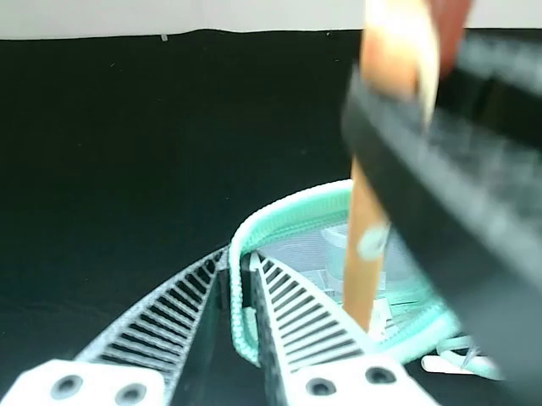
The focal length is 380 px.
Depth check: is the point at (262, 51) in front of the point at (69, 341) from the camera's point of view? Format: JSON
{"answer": false}
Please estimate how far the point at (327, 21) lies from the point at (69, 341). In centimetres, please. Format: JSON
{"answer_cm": 32.0}
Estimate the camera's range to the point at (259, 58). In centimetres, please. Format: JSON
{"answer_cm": 32.4}
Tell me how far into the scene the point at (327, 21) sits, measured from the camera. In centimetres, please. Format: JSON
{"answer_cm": 32.5}
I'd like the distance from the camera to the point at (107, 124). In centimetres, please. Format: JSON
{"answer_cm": 31.2}
